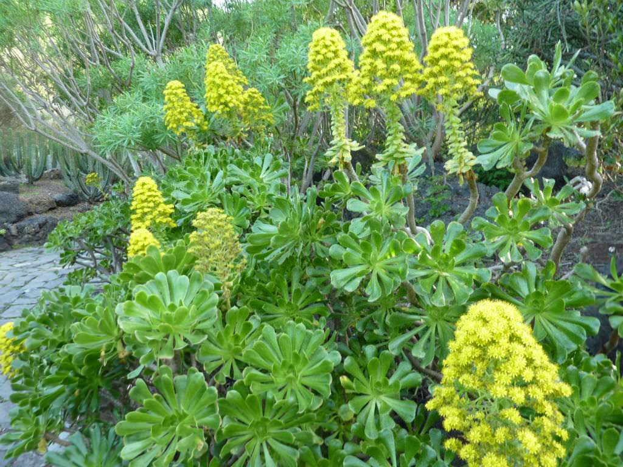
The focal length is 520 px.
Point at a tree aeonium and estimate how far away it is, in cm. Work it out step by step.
Location: (388, 78)
Edges: (383, 11), (396, 165)
Size in the image = √((396 − 383)² + (165 − 11)²) = 155 px
Physical size ≈ 44.3 cm
Distance = focal length × physical size ÷ size in the image = 520 × 44.3 ÷ 155 = 148.6 cm
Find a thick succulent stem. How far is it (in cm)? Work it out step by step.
Location: (589, 196)
Edges: (556, 267), (598, 123)
Size in the image = √((598 − 556)² + (267 − 123)²) = 150 px
Physical size ≈ 42.7 cm
Distance = focal length × physical size ÷ size in the image = 520 × 42.7 ÷ 150 = 148.0 cm
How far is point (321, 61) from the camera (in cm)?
155.8
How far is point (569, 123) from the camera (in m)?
1.319
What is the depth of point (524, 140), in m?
1.382
